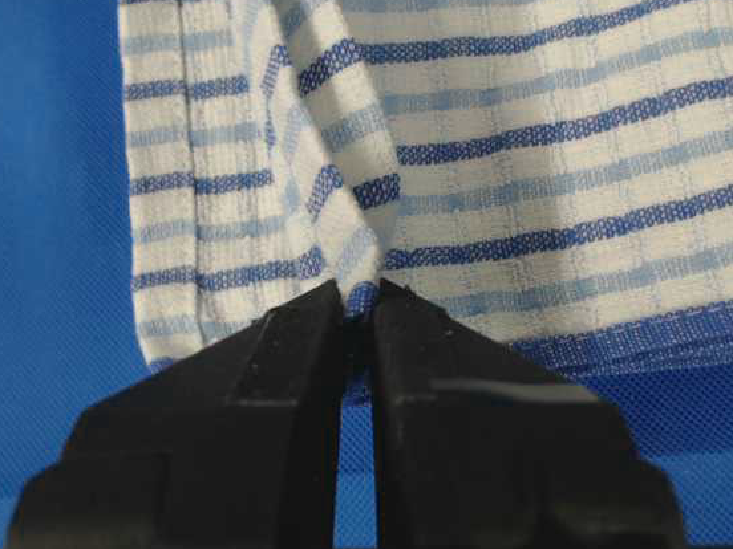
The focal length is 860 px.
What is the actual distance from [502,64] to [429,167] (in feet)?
0.11

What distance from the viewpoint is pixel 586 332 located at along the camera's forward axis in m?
0.20

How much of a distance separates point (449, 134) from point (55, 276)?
108 millimetres

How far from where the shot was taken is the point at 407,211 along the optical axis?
208 mm

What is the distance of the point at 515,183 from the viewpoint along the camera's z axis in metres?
0.21

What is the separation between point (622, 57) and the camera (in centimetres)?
21.0

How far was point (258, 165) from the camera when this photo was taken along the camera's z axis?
0.22 meters

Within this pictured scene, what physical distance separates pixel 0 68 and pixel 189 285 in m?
0.09

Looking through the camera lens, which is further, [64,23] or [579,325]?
[64,23]

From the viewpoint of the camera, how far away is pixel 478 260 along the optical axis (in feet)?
0.68

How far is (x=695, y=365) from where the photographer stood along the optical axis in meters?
0.20

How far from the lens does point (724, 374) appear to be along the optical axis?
0.649 feet

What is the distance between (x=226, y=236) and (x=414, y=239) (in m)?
0.05

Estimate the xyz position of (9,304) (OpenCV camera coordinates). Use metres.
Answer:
(-0.093, 0.008, 0.224)

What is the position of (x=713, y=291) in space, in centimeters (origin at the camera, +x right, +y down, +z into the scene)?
(7.8, 0.4, 19.5)

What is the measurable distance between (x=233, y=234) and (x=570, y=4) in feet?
0.33

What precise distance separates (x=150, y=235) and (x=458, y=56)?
89mm

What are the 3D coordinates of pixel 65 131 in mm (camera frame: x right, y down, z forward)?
(-82, -39, 234)

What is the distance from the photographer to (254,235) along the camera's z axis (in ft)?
0.70
